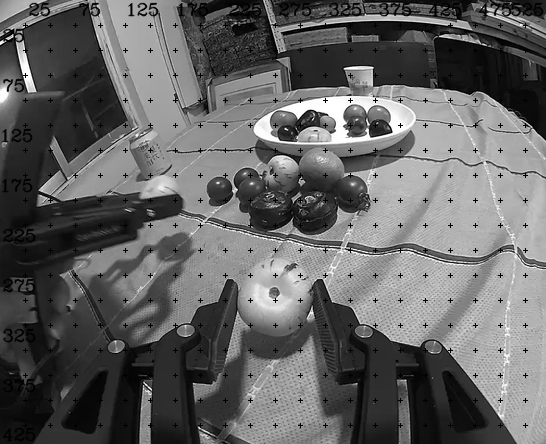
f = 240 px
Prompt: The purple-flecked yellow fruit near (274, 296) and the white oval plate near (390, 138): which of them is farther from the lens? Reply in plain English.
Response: The white oval plate, by depth.

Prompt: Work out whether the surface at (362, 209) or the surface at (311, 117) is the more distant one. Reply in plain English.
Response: That would be the surface at (311, 117).

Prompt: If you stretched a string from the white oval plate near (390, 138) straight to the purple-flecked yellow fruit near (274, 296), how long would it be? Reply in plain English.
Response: It's about 234 mm.

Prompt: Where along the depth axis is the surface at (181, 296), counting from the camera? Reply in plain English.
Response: I'd say 187 mm.

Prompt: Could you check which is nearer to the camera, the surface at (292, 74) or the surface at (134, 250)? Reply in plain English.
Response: The surface at (134, 250) is closer.

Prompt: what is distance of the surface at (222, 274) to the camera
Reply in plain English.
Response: I'd estimate 198 mm.

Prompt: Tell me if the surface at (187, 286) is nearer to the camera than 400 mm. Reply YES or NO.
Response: YES

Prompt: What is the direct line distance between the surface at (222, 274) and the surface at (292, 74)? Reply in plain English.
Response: They're about 1444 mm apart.

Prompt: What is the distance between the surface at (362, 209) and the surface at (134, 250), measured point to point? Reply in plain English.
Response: 261 mm

